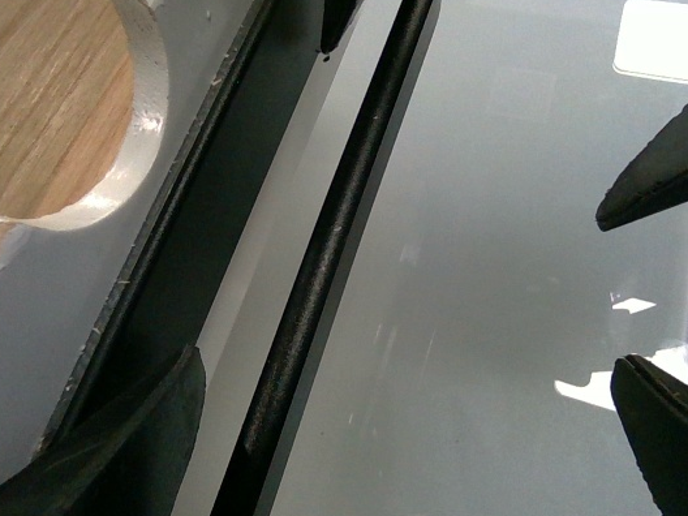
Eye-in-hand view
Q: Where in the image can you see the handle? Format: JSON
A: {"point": [329, 269]}
